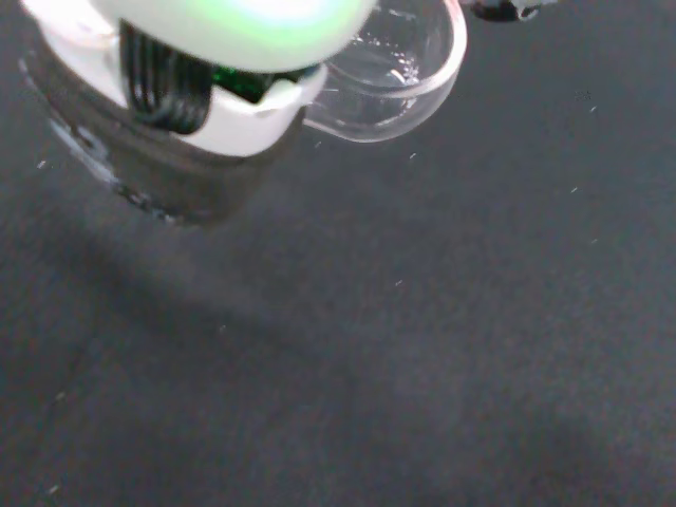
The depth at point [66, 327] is 14 cm.
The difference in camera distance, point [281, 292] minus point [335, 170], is -4 cm.
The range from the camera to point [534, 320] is 20 cm.
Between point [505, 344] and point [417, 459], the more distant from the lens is point [505, 344].
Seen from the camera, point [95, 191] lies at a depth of 17 cm.
